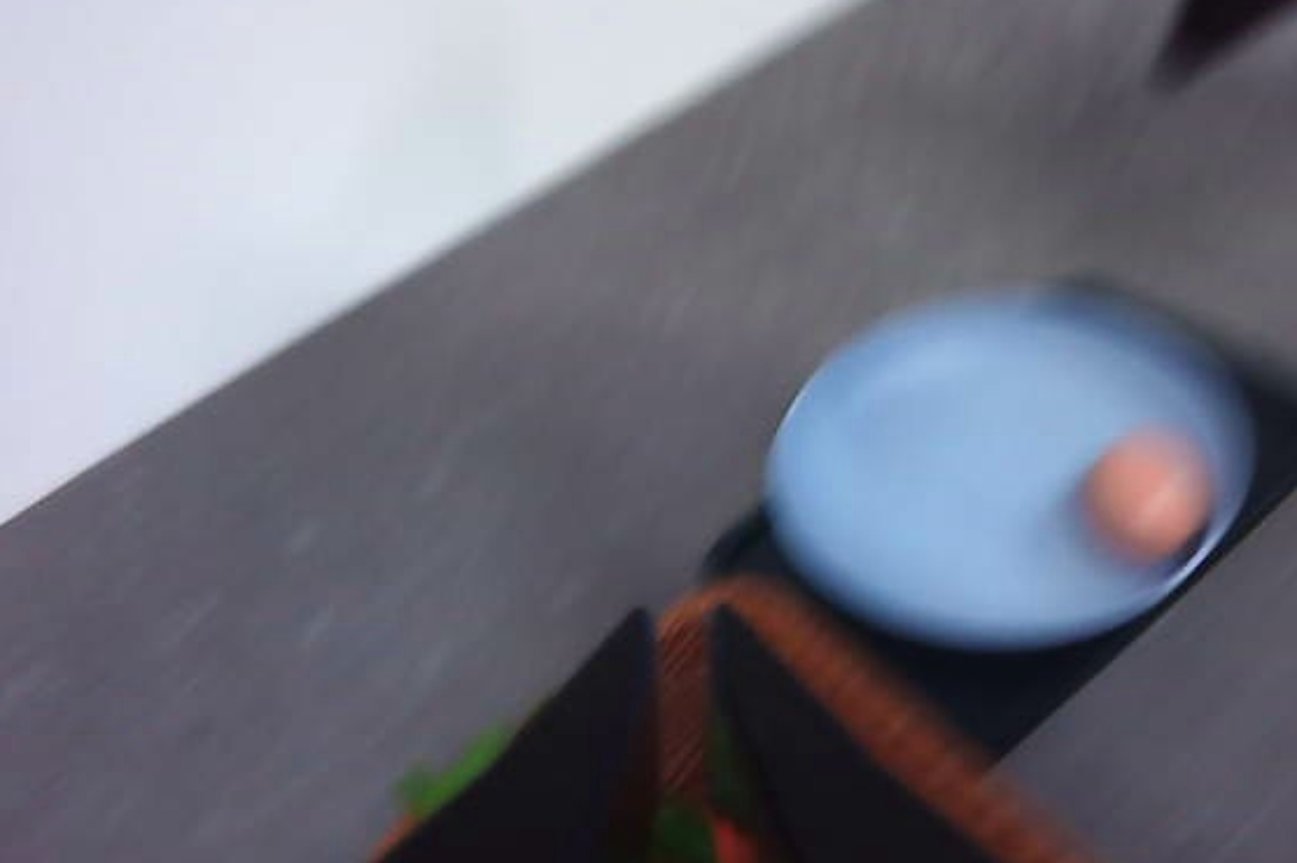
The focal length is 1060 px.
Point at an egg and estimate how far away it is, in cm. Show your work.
Position in the image: (1148, 495)
Opposite edges: (1107, 450), (1194, 538)
Span in pixels = √((1194 - 1107)² + (538 - 450)²) = 124 px
True span ≈ 5.1 cm
Distance from the camera = focal length × true span / span in pixels = 1060 × 5.1 / 124 = 43.6 cm
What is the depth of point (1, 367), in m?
0.667
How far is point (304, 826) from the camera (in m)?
0.481
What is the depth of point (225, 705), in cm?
54.6
